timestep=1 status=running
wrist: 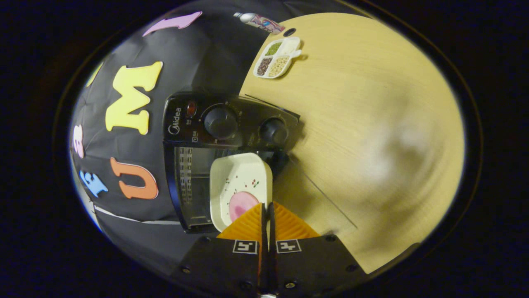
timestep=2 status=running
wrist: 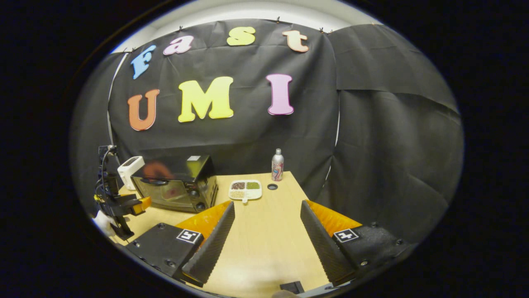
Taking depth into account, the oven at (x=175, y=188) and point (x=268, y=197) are 400 mm apart.
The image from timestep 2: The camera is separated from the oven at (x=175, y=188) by 366 mm.
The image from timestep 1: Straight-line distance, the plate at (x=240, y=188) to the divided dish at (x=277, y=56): 343 mm.
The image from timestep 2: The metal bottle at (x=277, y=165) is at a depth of 671 mm.
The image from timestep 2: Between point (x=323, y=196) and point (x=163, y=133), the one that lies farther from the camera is point (x=323, y=196).
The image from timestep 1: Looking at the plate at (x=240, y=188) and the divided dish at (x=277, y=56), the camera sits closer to the plate.
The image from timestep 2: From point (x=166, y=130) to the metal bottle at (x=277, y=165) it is 701 mm.
